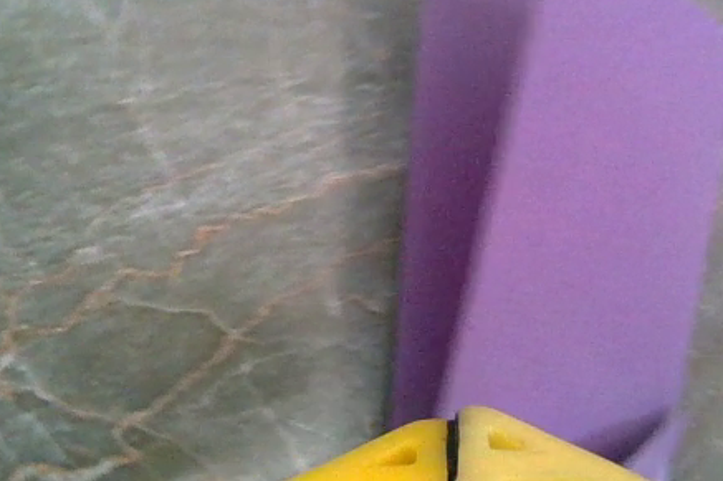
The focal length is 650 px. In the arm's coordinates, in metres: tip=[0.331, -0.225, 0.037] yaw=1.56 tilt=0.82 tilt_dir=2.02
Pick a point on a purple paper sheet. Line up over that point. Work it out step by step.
Purple paper sheet: pixel (548, 311)
Where the gripper would land: (365, 394)
Gap right in the picture ≈ 0.043 m
Gap up in the picture ≈ 0.006 m
Picture right, in the arm's axes = (cos(yaw), sin(yaw)) = (cos(1.56), sin(1.56)) = (0.011, 1.000)
Picture up, in the arm's axes = (-sin(yaw), cos(yaw)) = (-1.000, 0.011)
Move = gap right * picture right + gap up * picture up = 0.043 * (0.011, 1.000) + 0.006 * (-1.000, 0.011) = (-0.006, 0.043) m
New position = tip + move = (0.331, -0.225) + (-0.006, 0.043) = (0.325, -0.182) m
Distance to move = sqrt((-0.006)^2 + 0.043^2) = 0.043 m
Lined up before moving (within 0.02 m)? 0.043 >= 0.02, so no
